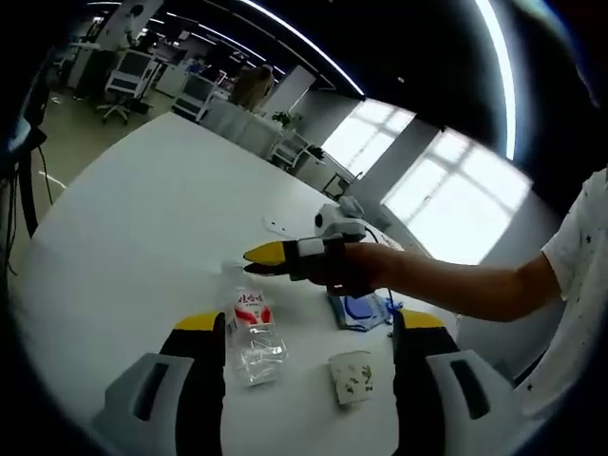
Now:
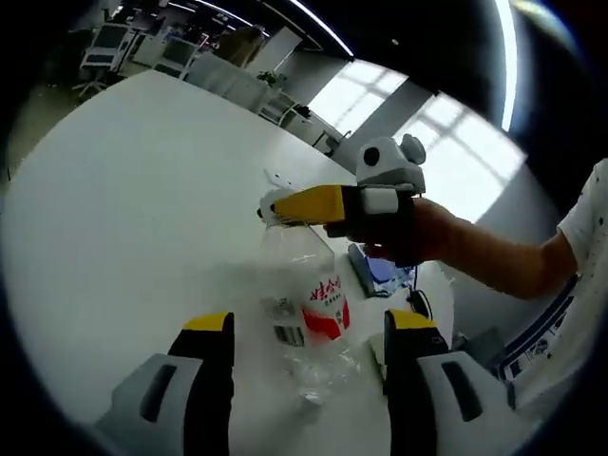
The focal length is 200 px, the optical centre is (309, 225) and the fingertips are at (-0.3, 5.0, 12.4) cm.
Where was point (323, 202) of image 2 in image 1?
[273, 254]
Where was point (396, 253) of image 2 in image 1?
[347, 286]
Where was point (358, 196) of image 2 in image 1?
[296, 246]
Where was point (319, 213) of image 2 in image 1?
[271, 260]
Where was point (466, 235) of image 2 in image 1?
[406, 263]
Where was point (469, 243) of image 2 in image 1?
[411, 270]
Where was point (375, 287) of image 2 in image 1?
[348, 321]
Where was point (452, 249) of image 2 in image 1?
[394, 275]
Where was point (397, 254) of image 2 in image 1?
[349, 287]
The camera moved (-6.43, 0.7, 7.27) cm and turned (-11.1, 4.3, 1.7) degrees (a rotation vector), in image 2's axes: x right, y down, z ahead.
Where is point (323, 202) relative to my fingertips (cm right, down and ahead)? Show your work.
Match in image 1: (273, 254)
Lens distortion: small
Without the rotation = (273, 254) rotated by (11.1, -4.3, -1.7) degrees = (258, 216)
Disparity in x = 258 - 323 = -65 px
Pixels from centre = 258 - 309 = -51 px
Depth = (focal length * move right - pixels from centre * move ahead) / disparity = (200 * (-6.43) - (-51) * 7.27) / (-65) = (-1286 - (-370.77)) / (-65) = -915.23 / (-65) = 14.1 cm
Right of the camera = (x - centre x) * depth / focal length = (323 - 309) * 14.1 / 200 = 1.0 cm
Down from the camera = (y - centre y) * depth / focal length = (202 - 225) * 14.1 / 200 = -1.6 cm
From the fingertips = (right, down, depth) - fingertips = (1.0, -1.6, 14.1) - (-0.3, 5.0, 12.4) = (1.3, -6.6, 1.7) cm
Is that point where the fingertips would close? no
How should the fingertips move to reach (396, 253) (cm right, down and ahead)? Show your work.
Match in image 1: (347, 286)
Lens distortion: small
Without the rotation = (347, 286) rotated by (11.1, -4.3, -1.7) degrees = (332, 244)
Disparity in x = 332 - 396 = -64 px
Pixels from centre = 332 - 309 = 23 px
Depth = (focal length * move right - pixels from centre * move ahead) / disparity = (200 * (-6.43) - 23 * 7.27) / (-64) = (-1286 - 167.21) / (-64) = -1453.21 / (-64) = 22.7 cm
Right of the camera ≈ 10.7 cm
Down from the camera ≈ 3.4 cm
From the fingertips = (right, down, depth) - fingertips = (10.7, 3.4, 22.7) - (-0.3, 5.0, 12.4) = (11.0, -1.6, 10.3) cm
Is that point where the fingertips would close? no
